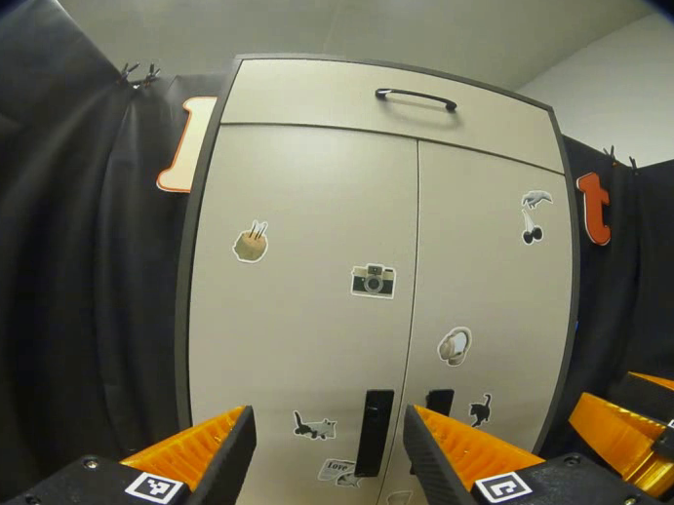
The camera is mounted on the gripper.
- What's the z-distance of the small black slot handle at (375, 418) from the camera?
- 31.7 centimetres
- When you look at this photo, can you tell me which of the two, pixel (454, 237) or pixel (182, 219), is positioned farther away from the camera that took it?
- pixel (182, 219)
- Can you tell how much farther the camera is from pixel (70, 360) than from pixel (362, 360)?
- 13.0 centimetres
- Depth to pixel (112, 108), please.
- 62.4 centimetres
